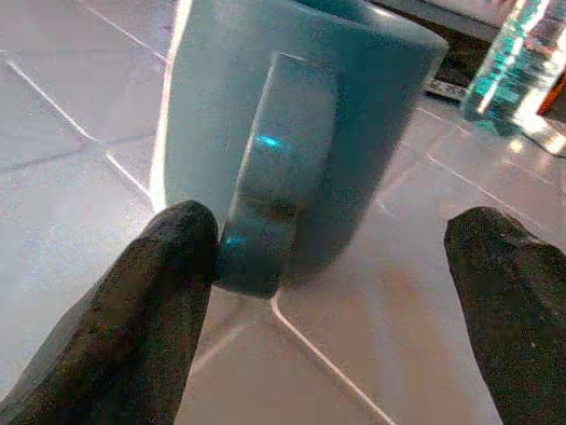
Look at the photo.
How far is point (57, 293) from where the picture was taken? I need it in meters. 0.127
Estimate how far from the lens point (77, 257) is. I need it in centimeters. 14.2
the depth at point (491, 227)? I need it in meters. 0.085
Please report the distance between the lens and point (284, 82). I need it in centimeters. 9.4
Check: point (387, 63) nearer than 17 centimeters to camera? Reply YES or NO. YES.
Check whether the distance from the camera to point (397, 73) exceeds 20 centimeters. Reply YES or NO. NO.
